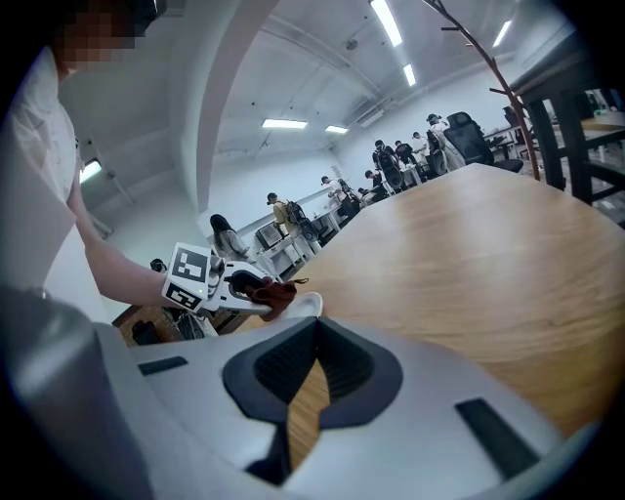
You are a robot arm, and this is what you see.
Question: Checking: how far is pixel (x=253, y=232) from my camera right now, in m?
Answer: I'd estimate 2.52 m.

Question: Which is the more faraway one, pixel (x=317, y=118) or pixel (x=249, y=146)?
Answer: The more distant is pixel (x=317, y=118).

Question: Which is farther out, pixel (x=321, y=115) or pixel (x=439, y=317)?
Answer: Pixel (x=321, y=115), it's more distant.

